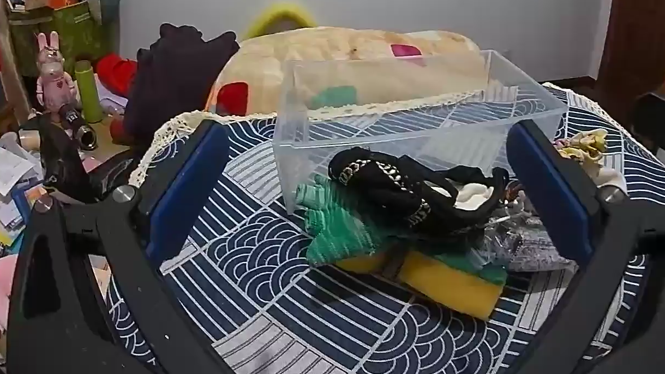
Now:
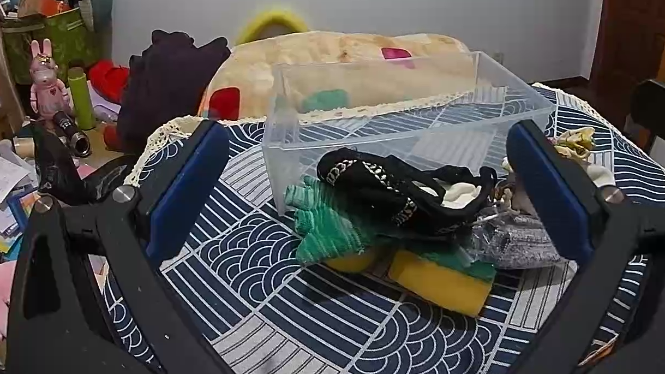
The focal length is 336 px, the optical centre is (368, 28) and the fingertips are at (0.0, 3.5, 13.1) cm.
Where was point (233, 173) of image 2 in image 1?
[241, 169]
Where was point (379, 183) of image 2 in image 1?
[393, 184]
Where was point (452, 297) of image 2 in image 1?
[462, 300]
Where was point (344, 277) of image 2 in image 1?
[353, 278]
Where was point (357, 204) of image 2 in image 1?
[369, 204]
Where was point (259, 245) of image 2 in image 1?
[268, 244]
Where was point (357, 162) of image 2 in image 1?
[370, 162]
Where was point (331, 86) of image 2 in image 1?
[340, 83]
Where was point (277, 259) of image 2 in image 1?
[285, 258]
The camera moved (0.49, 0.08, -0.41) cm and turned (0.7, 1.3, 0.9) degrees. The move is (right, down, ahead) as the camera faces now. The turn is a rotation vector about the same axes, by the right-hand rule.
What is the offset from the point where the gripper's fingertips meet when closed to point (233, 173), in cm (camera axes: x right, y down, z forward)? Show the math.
Same point in image 1: (241, 169)
Lens distortion: too large to triangulate
Depth by eye ≈ 29.3 cm
Right of the camera ≈ -13.5 cm
Down from the camera ≈ 14.4 cm
From the fingertips = (right, down, depth) − fingertips = (-13.5, 14.4, 29.3) − (0.0, 3.5, 13.1) = (-13.5, 10.9, 16.2) cm
Between the fingers? no
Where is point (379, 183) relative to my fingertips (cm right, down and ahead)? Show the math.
Same point in image 1: (393, 184)
Lens distortion: small
Corrected for the turn = (393, 184) rotated by (-0.7, -1.3, -0.9) degrees = (388, 188)
Shift in x = 388 − 379 = 9 px, too small to triangulate
Depth by eye ≈ 18.0 cm
Right of the camera ≈ 0.6 cm
Down from the camera ≈ 9.0 cm
From the fingertips = (right, down, depth) − fingertips = (0.6, 9.0, 18.0) − (0.0, 3.5, 13.1) = (0.6, 5.5, 4.9) cm
Between the fingers? no
